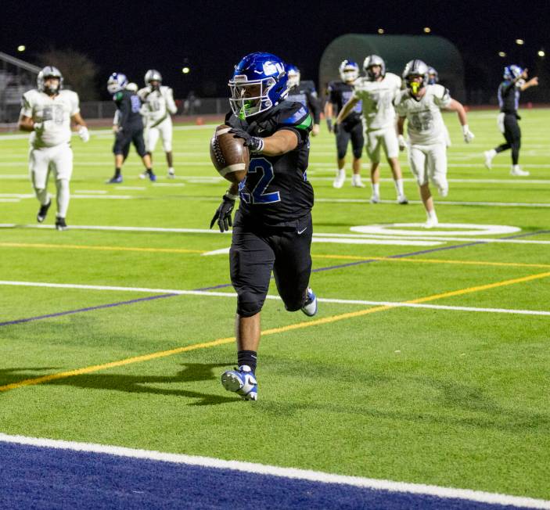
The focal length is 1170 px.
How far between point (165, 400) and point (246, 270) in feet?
2.65

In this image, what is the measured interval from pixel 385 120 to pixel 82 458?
1242cm

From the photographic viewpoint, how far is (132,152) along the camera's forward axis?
1329 inches

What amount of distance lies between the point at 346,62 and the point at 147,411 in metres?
14.0

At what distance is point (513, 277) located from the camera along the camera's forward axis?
33.3 feet

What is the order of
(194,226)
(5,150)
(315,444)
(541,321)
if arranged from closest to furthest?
(315,444), (541,321), (194,226), (5,150)

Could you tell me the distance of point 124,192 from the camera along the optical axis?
66.5 feet

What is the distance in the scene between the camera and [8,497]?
4.57m

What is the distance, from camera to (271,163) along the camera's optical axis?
20.8 ft

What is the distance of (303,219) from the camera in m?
6.47

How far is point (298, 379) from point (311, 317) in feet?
6.28

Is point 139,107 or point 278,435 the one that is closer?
point 278,435

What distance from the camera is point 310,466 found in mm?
4891

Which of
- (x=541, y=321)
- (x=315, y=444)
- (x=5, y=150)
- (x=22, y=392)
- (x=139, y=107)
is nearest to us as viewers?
(x=315, y=444)

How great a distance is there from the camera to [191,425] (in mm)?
5586

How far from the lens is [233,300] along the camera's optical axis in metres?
9.25

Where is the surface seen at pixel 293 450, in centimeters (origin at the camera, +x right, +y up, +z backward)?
(8, -86, -514)

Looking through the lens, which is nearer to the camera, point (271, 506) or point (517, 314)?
point (271, 506)

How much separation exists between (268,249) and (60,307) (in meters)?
3.22

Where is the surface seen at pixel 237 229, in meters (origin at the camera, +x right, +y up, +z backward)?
(-0.21, 0.14, -6.46)

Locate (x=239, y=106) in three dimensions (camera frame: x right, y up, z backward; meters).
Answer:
(-0.19, 0.80, -6.26)

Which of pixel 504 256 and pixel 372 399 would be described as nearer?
pixel 372 399

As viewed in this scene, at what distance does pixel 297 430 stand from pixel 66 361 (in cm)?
214
